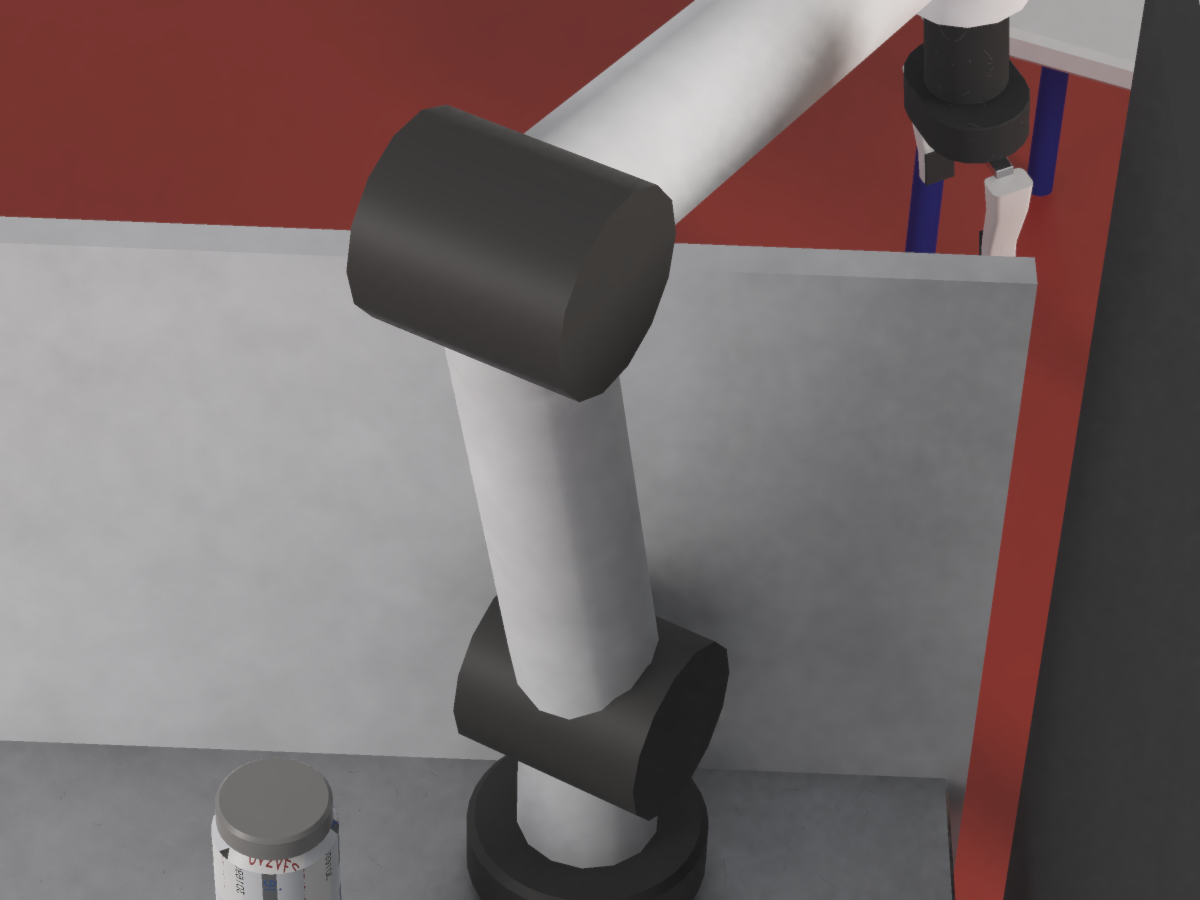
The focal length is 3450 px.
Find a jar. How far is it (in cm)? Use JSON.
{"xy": [276, 834], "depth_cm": 161.5}
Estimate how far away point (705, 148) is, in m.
1.499
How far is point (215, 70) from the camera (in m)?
3.661
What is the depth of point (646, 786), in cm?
167.5
